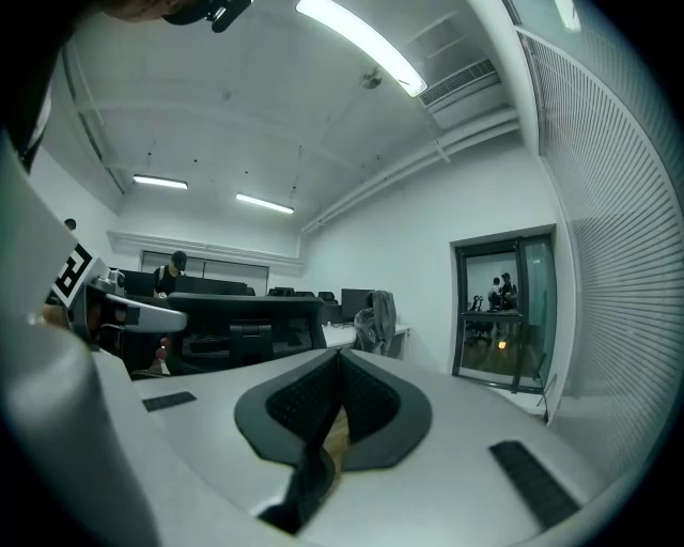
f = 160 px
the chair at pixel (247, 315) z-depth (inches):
9.5
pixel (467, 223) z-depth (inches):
61.9
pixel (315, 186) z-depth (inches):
128.8
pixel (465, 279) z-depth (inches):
71.8
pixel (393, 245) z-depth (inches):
96.1
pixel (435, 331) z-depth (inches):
70.8
